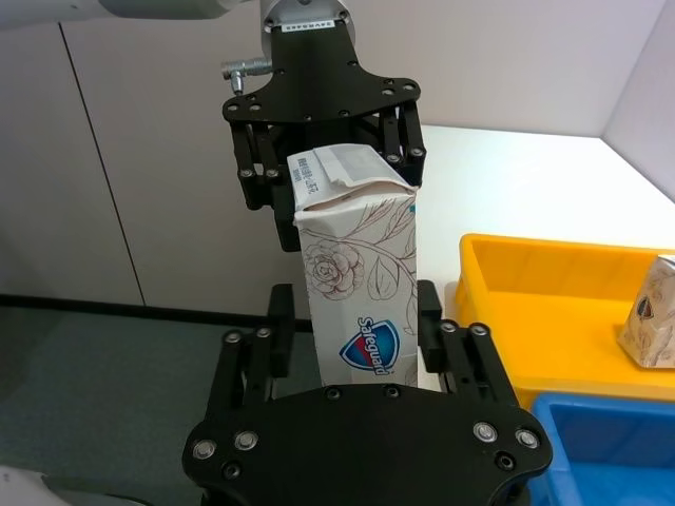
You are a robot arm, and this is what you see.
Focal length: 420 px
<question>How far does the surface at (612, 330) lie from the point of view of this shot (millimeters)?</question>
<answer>That's 409 mm.</answer>
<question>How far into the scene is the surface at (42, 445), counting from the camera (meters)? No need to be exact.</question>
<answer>The depth is 0.94 m.</answer>
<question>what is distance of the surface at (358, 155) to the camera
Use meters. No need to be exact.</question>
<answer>The surface at (358, 155) sits about 0.15 m away.</answer>
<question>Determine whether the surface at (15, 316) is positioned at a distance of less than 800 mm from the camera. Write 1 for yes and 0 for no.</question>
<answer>0</answer>
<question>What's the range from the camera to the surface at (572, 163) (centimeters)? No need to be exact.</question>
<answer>70 cm or so.</answer>
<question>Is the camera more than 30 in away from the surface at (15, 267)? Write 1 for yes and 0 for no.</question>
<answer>1</answer>
